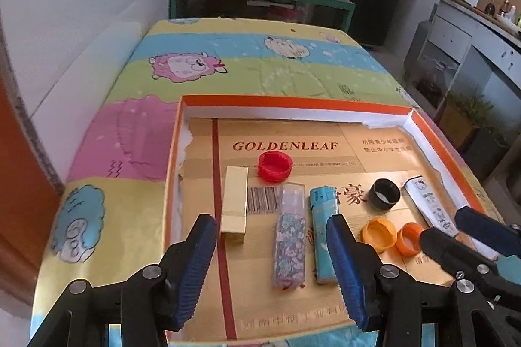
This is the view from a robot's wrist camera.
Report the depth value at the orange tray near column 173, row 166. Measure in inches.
7.9 inches
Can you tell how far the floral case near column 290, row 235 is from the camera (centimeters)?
18.0 centimeters
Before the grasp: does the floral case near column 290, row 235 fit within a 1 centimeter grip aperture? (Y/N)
N
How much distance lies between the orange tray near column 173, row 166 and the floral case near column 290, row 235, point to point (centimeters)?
10.5 centimeters
